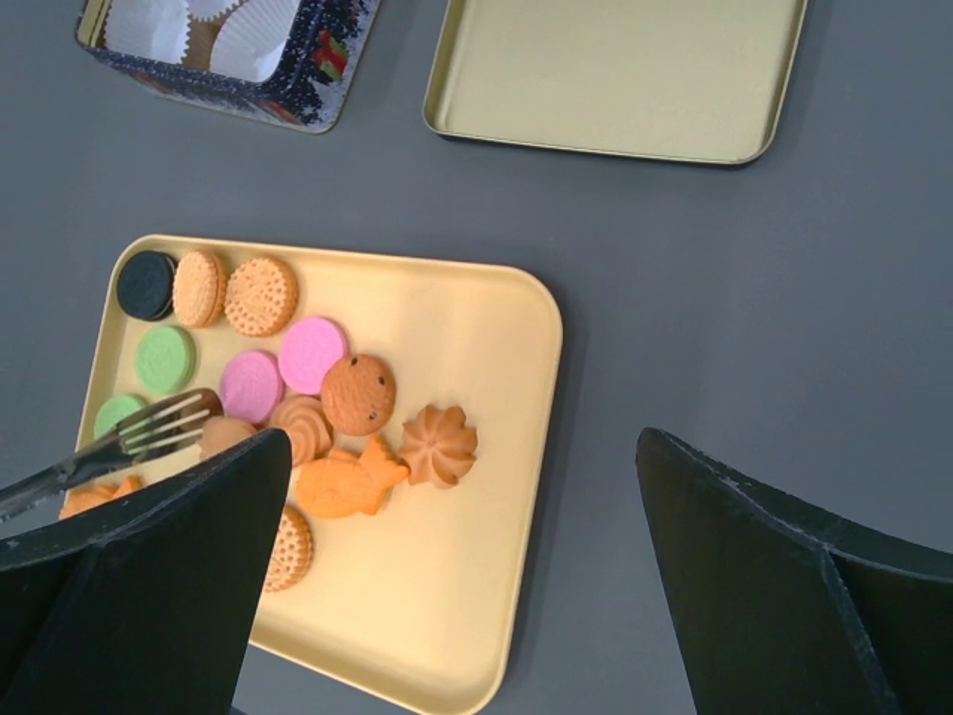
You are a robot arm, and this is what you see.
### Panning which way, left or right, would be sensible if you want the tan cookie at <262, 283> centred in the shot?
left

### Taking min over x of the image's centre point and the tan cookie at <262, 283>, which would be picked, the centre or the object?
the object

